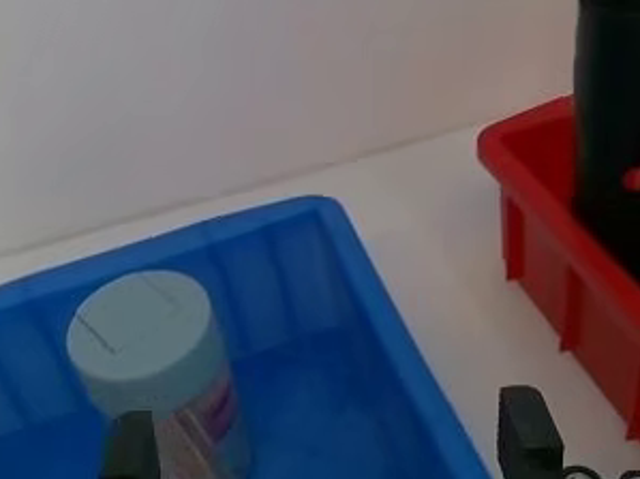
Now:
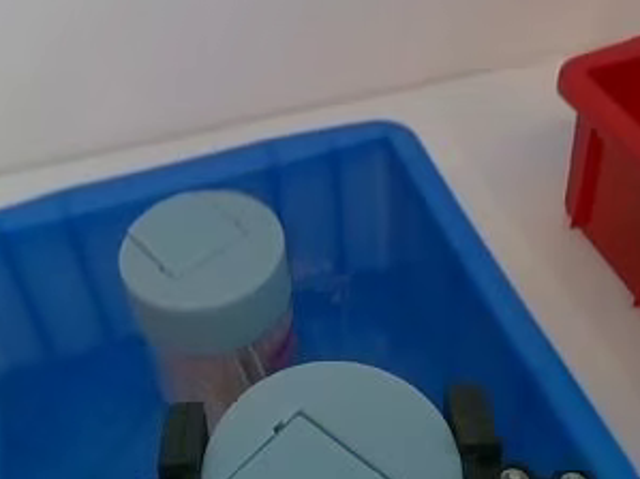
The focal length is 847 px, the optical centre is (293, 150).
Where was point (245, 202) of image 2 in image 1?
[180, 279]
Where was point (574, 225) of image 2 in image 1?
[510, 278]
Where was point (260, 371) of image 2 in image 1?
[199, 430]
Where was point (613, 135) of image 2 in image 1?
[524, 197]
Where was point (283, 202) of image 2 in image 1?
[229, 275]
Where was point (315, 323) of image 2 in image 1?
[259, 383]
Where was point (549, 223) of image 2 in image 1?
[490, 276]
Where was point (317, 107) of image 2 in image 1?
[279, 180]
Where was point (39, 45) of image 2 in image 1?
[15, 143]
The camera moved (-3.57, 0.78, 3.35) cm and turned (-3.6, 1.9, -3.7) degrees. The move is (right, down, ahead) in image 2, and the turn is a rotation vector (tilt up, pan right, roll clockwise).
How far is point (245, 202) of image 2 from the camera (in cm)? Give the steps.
Same point in image 1: (180, 279)
Lens distortion: small
With the camera's turn undone = (180, 279) rotated by (3.6, -1.9, 3.7) degrees = (146, 217)
Shift in x = 146 - 245 = -99 px
Pixels from centre = 146 - 293 = -147 px
Depth = (focal length × move right - pixels from centre × move ahead) / shift = (847 × (-3.57) - (-147) × 3.35) / (-99) = (-3023.79 - (-492.45)) / (-99) = -2531.34 / (-99) = 25.6 cm
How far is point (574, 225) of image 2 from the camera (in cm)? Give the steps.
Same point in image 1: (510, 278)
Lens distortion: small
With the camera's turn undone = (510, 278) rotated by (3.6, -1.9, 3.7) degrees = (472, 236)
Shift in x = 472 - 574 = -102 px
Pixels from centre = 472 - 293 = 179 px
Depth = (focal length × move right - pixels from centre × move ahead) / shift = (847 × (-3.57) - 179 × 3.35) / (-102) = (-3023.79 - 599.65) / (-102) = -3623.44 / (-102) = 35.5 cm
